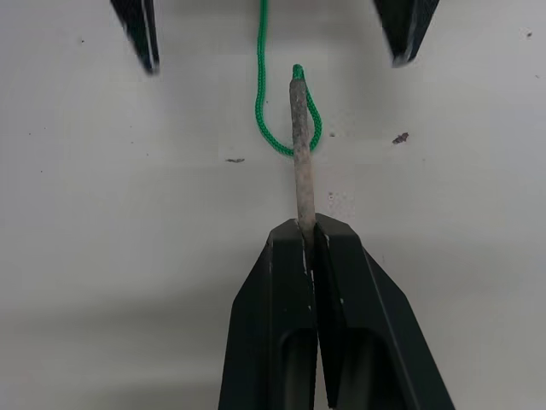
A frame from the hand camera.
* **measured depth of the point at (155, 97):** 11.8 cm
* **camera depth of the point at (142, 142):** 11.4 cm
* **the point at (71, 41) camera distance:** 11.9 cm
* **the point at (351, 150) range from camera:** 11.9 cm
